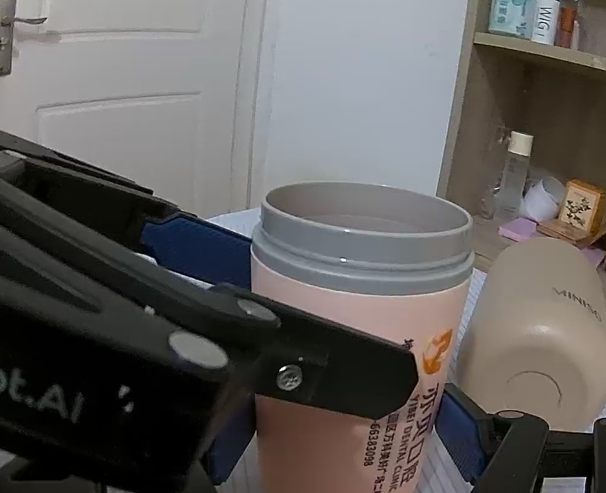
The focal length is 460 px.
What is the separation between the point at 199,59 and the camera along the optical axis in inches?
48.66

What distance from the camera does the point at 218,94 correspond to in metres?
1.325

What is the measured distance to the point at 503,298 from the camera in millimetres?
192

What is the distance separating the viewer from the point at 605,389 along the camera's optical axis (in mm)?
156

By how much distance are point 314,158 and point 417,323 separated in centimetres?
129.6

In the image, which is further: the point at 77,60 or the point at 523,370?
the point at 77,60

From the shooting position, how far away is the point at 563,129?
75.1 centimetres

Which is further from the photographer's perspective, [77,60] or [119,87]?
[119,87]

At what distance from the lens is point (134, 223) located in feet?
0.494

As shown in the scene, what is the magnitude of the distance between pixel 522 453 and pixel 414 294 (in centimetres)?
3.9

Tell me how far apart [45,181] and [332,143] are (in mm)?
1225

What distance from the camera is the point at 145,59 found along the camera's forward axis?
1.117 meters

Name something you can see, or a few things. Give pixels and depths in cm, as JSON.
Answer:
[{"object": "beige cup", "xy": [538, 338], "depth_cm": 16.6}]

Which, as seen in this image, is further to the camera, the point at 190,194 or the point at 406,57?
the point at 190,194

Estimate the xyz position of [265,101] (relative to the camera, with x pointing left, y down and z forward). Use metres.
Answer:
(0.126, -0.463, 1.428)

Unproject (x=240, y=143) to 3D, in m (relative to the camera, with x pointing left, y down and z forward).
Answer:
(0.202, -0.328, 1.448)

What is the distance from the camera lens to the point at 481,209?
2.540ft

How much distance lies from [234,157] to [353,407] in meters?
1.423
